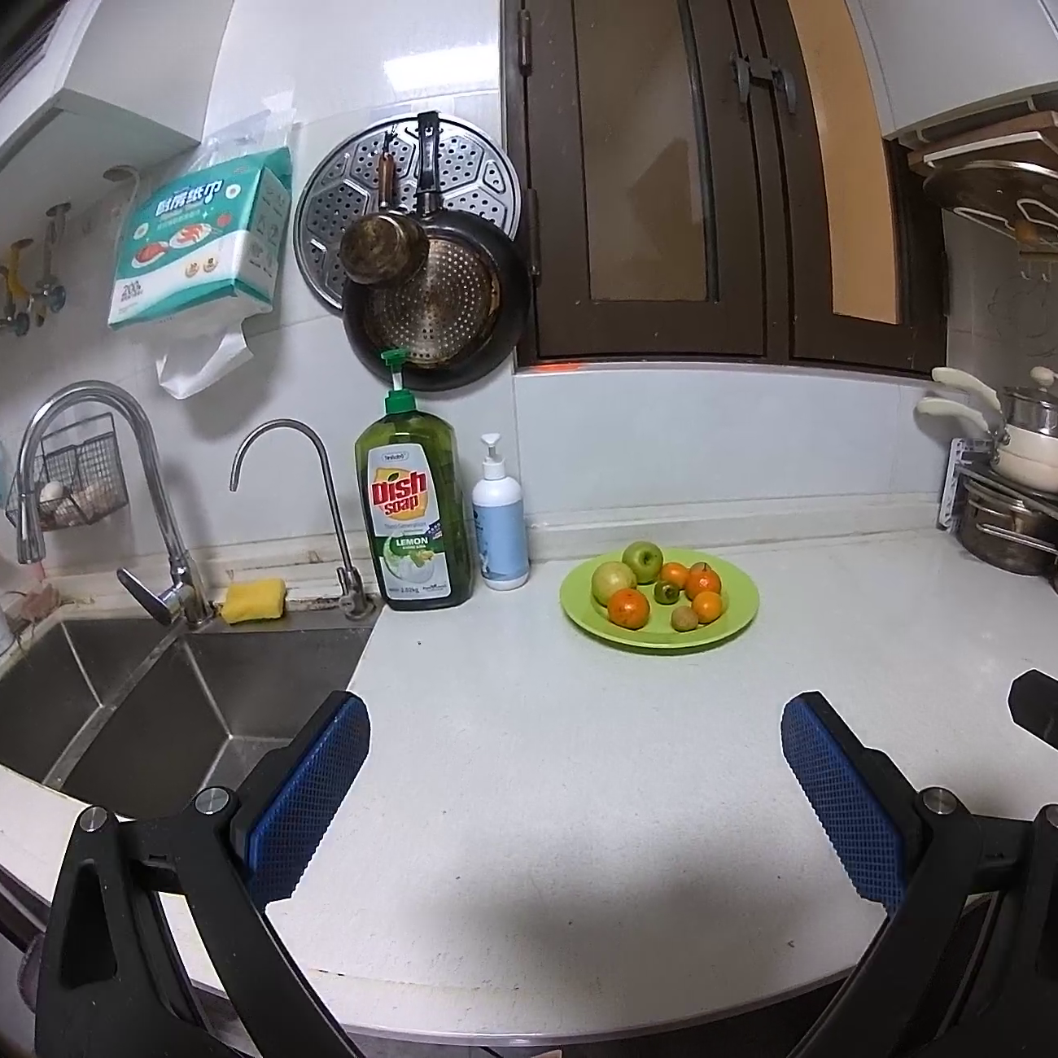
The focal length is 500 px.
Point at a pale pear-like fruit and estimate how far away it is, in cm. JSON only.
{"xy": [612, 581], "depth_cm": 52.9}
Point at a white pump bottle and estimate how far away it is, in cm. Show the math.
Pixel: (500, 526)
Opposite edges: (473, 515), (524, 508)
Span in the image = sqrt((524 - 473)^2 + (515 - 508)^2) = 51 px
Real span ≈ 6.0 cm
Distance from the camera = focal length * real span / span in the image = 500 * 6.0 / 51 = 58.8 cm
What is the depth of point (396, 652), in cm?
49.0
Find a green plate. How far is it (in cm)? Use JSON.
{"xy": [732, 623], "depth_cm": 48.3}
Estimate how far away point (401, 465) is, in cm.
49.2
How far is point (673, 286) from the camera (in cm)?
63.6
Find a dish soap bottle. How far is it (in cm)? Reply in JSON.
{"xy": [417, 522], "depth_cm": 51.9}
